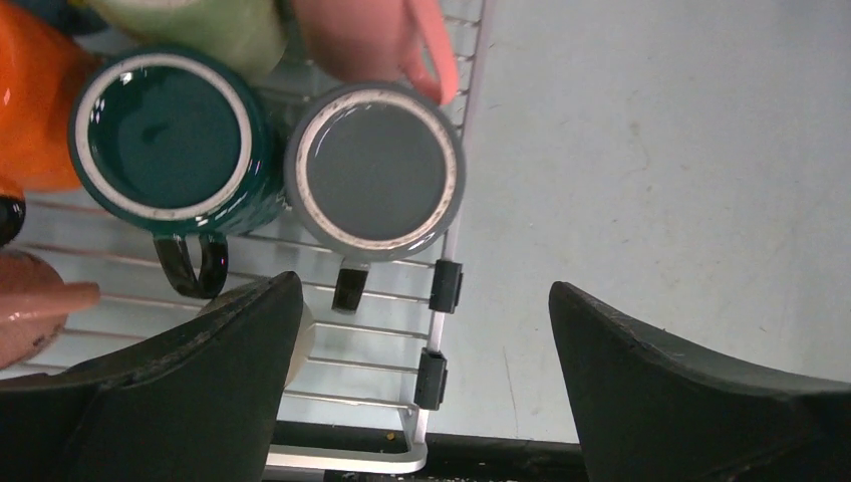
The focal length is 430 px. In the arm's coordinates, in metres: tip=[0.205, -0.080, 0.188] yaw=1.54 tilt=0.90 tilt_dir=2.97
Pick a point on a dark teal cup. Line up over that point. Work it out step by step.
Dark teal cup: at (176, 145)
Where the gripper would land: (384, 269)
Offset right in the image ≈ -0.097 m
Offset up in the image ≈ 0.060 m
Image right, in the arm's axes = (cos(yaw), sin(yaw)) = (cos(1.54), sin(1.54)) = (0.031, 1.000)
Image up, in the arm's axes = (-sin(yaw), cos(yaw)) = (-1.000, 0.031)
Move = offset right × image right + offset up × image up = -0.097 × (0.031, 1.000) + 0.060 × (-1.000, 0.031) = (-0.063, -0.095) m
Goal = tip + move = (0.205, -0.080) + (-0.063, -0.095) = (0.142, -0.175) m
Length of the move = √((-0.063)² + (-0.095)²) = 0.114 m
Lined up to begin with (within 0.02 m)? 0.114 ≥ 0.02, so no
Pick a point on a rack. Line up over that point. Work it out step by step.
Rack: at (95, 248)
Where the gripper would land: (384, 269)
Offset right in the image ≈ -0.198 m
Offset up in the image ≈ 0.017 m
Image right, in the arm's axes = (cos(yaw), sin(yaw)) = (cos(1.54), sin(1.54)) = (0.031, 1.000)
Image up, in the arm's axes = (-sin(yaw), cos(yaw)) = (-1.000, 0.031)
Move = offset right × image right + offset up × image up = -0.198 × (0.031, 1.000) + 0.017 × (-1.000, 0.031) = (-0.023, -0.197) m
Goal = tip + move = (0.205, -0.080) + (-0.023, -0.197) = (0.182, -0.277) m
Length of the move = √((-0.023)² + (-0.197)²) = 0.198 m
Lined up to begin with (within 0.02 m)? 0.198 ≥ 0.02, so no
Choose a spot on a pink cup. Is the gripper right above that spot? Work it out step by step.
Pink cup: at (367, 35)
Where the gripper would land: (384, 269)
Offset right in the image ≈ -0.017 m
Offset up in the image ≈ 0.121 m
Image right, in the arm's axes = (cos(yaw), sin(yaw)) = (cos(1.54), sin(1.54)) = (0.031, 1.000)
Image up, in the arm's axes = (-sin(yaw), cos(yaw)) = (-1.000, 0.031)
Move = offset right × image right + offset up × image up = -0.017 × (0.031, 1.000) + 0.121 × (-1.000, 0.031) = (-0.122, -0.013) m
Goal = tip + move = (0.205, -0.080) + (-0.122, -0.013) = (0.083, -0.093) m
Length of the move = √((-0.122)² + (-0.013)²) = 0.123 m
Lined up (within 0.02 m)? 0.123 ≥ 0.02, so no
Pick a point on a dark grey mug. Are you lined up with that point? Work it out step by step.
Dark grey mug: at (373, 161)
Where the gripper would land: (384, 269)
Offset right in the image ≈ -0.015 m
Offset up in the image ≈ 0.055 m
Image right, in the arm's axes = (cos(yaw), sin(yaw)) = (cos(1.54), sin(1.54)) = (0.031, 1.000)
Image up, in the arm's axes = (-sin(yaw), cos(yaw)) = (-1.000, 0.031)
Move = offset right × image right + offset up × image up = -0.015 × (0.031, 1.000) + 0.055 × (-1.000, 0.031) = (-0.055, -0.013) m
Goal = tip + move = (0.205, -0.080) + (-0.055, -0.013) = (0.150, -0.093) m
Length of the move = √((-0.055)² + (-0.013)²) = 0.057 m
Lined up (within 0.02 m)? 0.057 ≥ 0.02, so no
